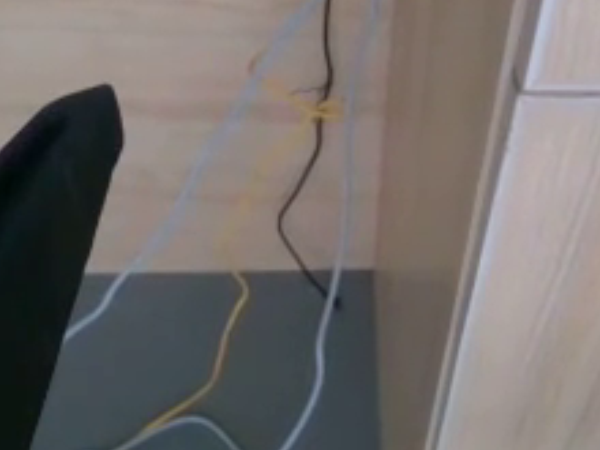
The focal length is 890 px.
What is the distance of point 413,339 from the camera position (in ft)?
2.28

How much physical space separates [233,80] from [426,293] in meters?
0.43

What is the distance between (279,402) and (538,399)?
2.011 feet

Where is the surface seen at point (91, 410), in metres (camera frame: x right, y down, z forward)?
(-0.249, 0.223, 1.139)

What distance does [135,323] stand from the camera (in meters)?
1.19

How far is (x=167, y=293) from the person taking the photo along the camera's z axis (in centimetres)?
121.1

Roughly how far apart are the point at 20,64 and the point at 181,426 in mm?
463

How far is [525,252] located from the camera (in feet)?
1.48

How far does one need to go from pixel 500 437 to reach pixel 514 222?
7.96 inches

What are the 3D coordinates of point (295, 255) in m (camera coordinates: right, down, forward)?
(-0.006, 0.042, 1.198)

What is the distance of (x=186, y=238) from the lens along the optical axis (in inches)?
46.50

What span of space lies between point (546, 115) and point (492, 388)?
21.1 centimetres

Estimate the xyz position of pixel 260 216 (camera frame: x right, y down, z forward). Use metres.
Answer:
(-0.050, -0.008, 1.137)

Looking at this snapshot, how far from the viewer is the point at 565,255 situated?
0.45 meters

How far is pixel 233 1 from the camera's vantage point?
34.48 inches

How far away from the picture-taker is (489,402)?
21.69 inches

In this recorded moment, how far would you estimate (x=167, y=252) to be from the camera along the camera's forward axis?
120.6 cm

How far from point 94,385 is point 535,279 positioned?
2.614 feet
